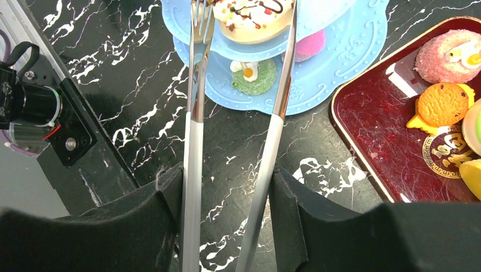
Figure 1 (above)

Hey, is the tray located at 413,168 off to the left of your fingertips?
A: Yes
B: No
B: No
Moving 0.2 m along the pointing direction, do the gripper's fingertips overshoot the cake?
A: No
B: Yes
B: Yes
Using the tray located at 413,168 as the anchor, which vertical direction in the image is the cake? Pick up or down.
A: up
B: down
A: up
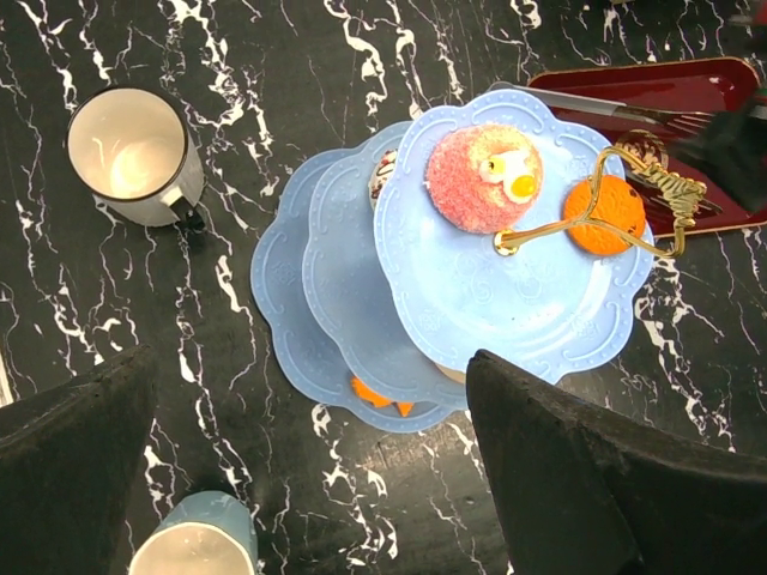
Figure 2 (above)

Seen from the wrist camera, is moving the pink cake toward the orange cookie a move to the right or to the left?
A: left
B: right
B: right
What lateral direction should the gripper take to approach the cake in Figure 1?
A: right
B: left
A: right
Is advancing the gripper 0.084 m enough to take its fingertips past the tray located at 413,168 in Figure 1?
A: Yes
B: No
A: Yes
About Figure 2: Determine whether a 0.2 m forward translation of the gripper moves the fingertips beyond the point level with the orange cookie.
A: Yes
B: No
A: Yes
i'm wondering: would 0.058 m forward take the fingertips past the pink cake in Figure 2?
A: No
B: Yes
A: No
